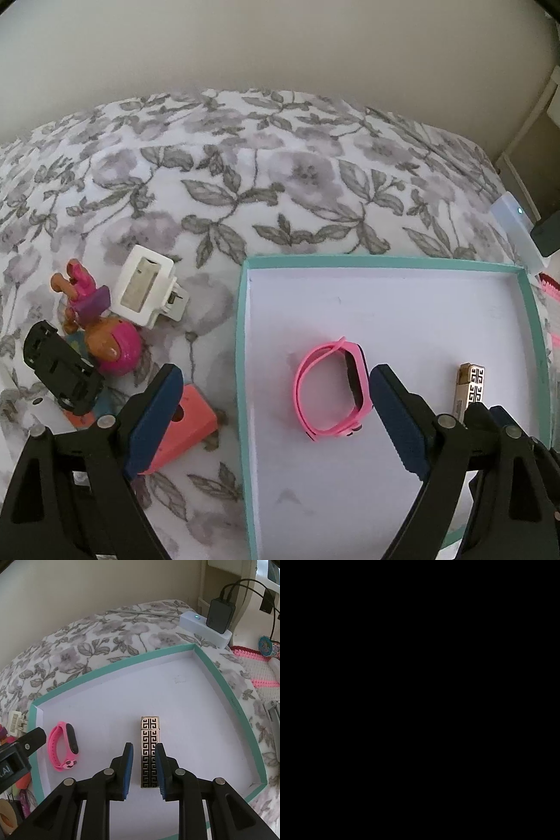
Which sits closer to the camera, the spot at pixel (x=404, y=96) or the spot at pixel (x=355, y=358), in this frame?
The spot at pixel (x=355, y=358).
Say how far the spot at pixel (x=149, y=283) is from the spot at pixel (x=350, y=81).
Approximately 16.0 inches.
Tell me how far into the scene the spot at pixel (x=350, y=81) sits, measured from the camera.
Approximately 12.6 inches.
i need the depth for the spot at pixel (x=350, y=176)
Approximately 9.6 inches.
